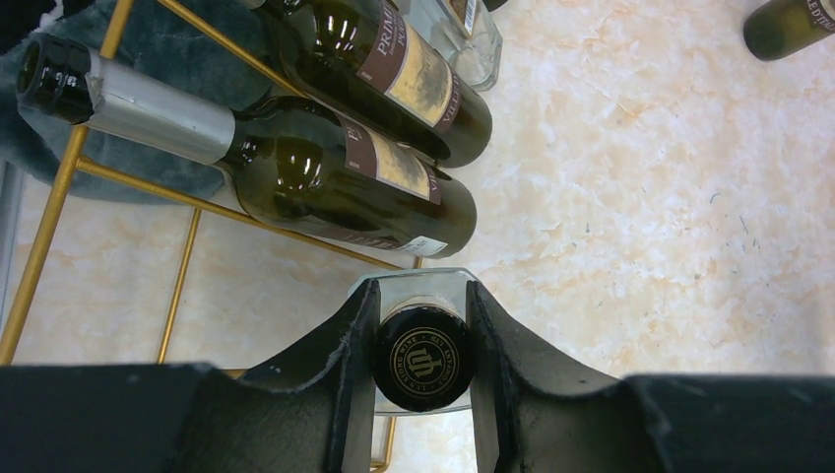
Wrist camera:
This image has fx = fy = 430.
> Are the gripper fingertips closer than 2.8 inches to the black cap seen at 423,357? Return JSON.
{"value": true}
